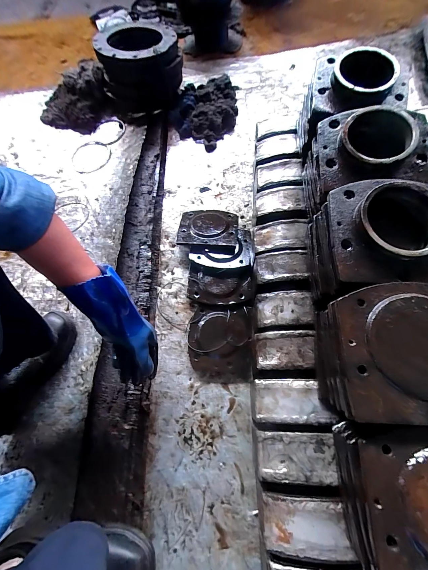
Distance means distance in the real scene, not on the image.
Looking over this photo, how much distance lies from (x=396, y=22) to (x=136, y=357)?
2.06m

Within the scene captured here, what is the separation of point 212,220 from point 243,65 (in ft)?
4.06

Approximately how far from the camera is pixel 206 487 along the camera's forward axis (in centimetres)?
48.2

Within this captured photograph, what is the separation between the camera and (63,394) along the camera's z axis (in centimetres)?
53.8

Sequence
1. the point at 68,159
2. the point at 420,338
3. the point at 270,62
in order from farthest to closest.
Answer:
1. the point at 270,62
2. the point at 68,159
3. the point at 420,338

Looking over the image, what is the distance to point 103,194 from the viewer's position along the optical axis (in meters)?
0.81

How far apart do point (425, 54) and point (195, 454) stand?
1583 millimetres

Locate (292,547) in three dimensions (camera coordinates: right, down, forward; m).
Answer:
(0.099, 0.329, 0.315)

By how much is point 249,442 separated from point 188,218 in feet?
1.87

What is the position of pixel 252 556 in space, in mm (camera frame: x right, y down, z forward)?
(68, 476, 440)

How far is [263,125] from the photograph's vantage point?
660mm

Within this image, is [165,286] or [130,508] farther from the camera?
[165,286]

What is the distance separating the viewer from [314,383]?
381mm

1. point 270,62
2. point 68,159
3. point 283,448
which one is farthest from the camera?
point 270,62

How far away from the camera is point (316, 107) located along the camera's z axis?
464 millimetres

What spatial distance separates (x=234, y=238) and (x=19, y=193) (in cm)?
44.5

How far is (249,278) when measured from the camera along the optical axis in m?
0.63

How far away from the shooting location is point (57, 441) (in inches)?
19.84

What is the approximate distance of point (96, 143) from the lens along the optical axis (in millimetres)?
955

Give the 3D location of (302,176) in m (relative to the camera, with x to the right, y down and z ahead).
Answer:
(0.188, -0.230, 0.532)

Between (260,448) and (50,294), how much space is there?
602 mm

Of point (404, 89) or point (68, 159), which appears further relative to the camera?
point (68, 159)

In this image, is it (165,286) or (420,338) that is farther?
(165,286)
